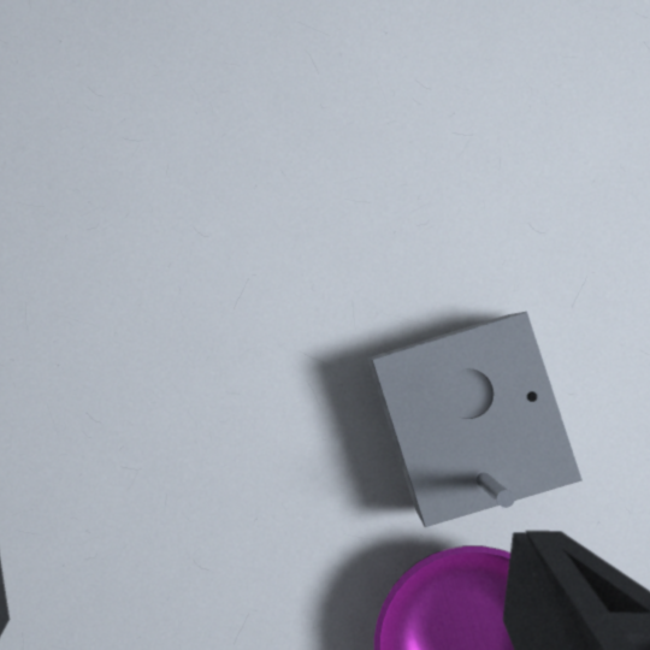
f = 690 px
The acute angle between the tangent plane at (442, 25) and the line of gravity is 90 degrees.
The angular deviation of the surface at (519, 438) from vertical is 90 degrees.
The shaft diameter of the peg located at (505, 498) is 0.007 metres.
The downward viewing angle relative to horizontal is 88 degrees.
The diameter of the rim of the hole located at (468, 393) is 0.023 metres.
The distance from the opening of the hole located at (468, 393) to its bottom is 0.003 metres.
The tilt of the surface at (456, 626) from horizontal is 0 degrees.
